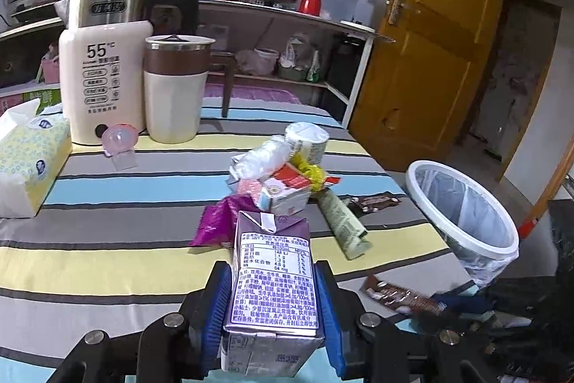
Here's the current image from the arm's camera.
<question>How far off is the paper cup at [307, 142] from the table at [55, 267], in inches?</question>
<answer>10.8 in.</answer>
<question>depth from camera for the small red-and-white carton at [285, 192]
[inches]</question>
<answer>9.7 in.</answer>
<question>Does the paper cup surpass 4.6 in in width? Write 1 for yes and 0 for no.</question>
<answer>0</answer>
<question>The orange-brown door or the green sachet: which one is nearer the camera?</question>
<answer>The green sachet.</answer>
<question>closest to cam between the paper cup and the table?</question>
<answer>The table.</answer>
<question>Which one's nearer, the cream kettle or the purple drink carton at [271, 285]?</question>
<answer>The purple drink carton.</answer>
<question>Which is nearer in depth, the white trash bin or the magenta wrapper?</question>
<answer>The magenta wrapper.</answer>
